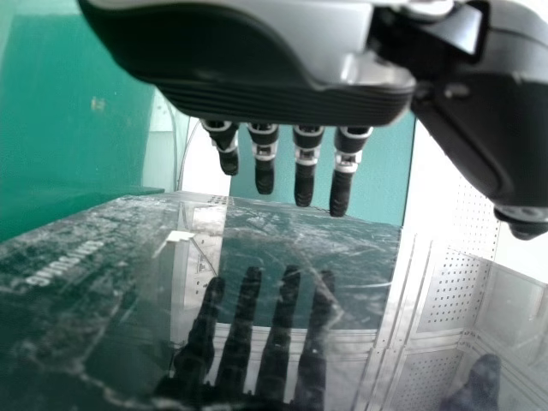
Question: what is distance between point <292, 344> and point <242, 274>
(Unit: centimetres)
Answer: 5.7cm

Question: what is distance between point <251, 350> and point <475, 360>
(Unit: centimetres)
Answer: 7.2cm

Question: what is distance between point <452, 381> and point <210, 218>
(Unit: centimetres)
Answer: 20.2cm

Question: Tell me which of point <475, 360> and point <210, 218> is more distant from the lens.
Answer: point <210, 218>

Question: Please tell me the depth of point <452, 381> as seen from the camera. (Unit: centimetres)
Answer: 7.7cm

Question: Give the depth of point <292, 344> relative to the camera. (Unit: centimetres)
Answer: 9.3cm

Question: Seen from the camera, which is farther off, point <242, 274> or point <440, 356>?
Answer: point <242, 274>

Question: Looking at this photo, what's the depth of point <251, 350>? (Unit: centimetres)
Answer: 8.6cm

